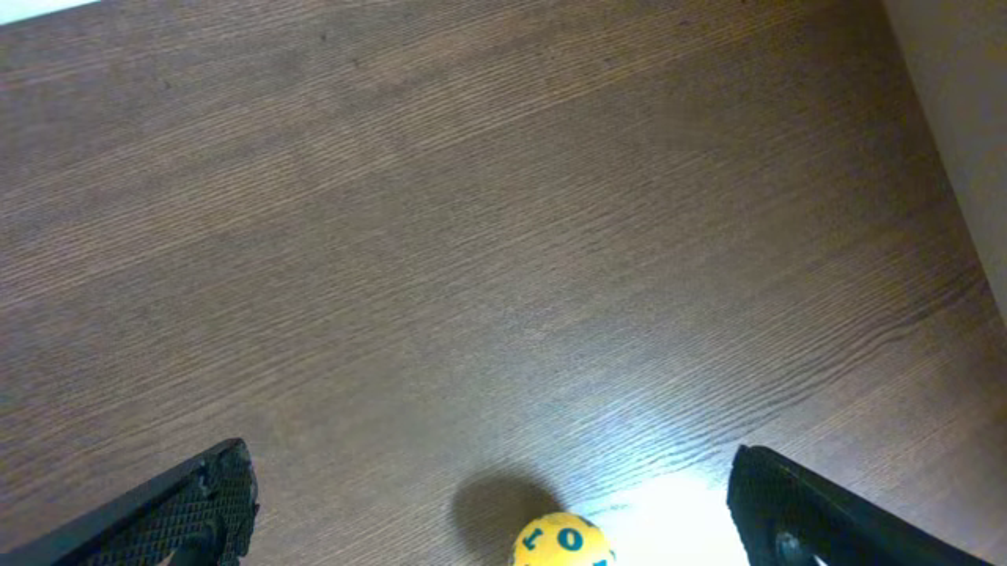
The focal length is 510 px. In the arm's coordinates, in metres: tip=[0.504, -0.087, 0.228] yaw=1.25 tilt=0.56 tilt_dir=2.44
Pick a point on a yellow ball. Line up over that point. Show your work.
Yellow ball: pixel (560, 541)
Going straight down, the gripper lands at: (414, 366)
Offset right in the image ≈ 0.080 m
Offset up in the image ≈ -0.094 m
Image right, in the arm's axes = (cos(yaw), sin(yaw)) = (cos(1.25), sin(1.25)) = (0.315, 0.949)
Image up, in the arm's axes = (-sin(yaw), cos(yaw)) = (-0.949, 0.315)
Move = offset right * image right + offset up * image up = 0.080 * (0.315, 0.949) + (-0.094) * (-0.949, 0.315) = (0.114, 0.046) m
Target = tip + move = (0.504, -0.087) + (0.114, 0.046) = (0.618, -0.041) m
Length of the move = sqrt(0.114^2 + 0.046^2) = 0.123 m
Lined up before moving (within 0.02 m)? 0.123 >= 0.02, so no
